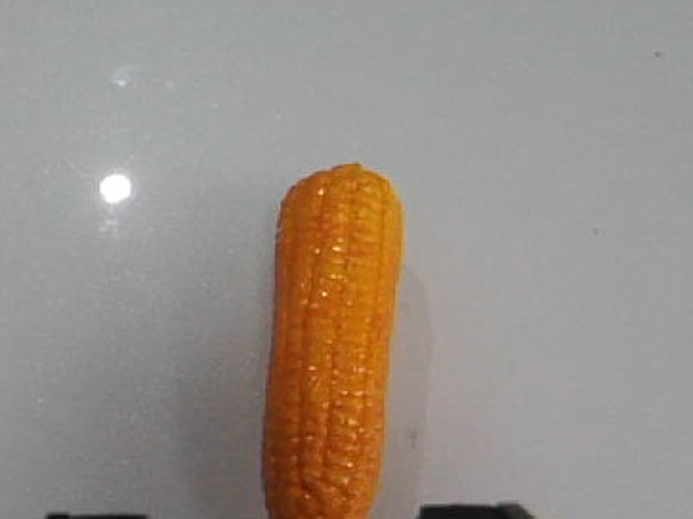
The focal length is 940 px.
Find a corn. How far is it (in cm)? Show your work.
Position in the image: (340, 214)
Opposite edges: (270, 363), (388, 371)
Span in the image = √((388 − 270)² + (371 − 363)²) = 118 px
Physical span ≈ 3.8 cm
Depth = focal length × physical span / span in the image = 940 × 3.8 / 118 = 30.3 cm
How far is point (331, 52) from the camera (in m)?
0.394
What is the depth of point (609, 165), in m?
0.365
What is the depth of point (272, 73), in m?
0.392
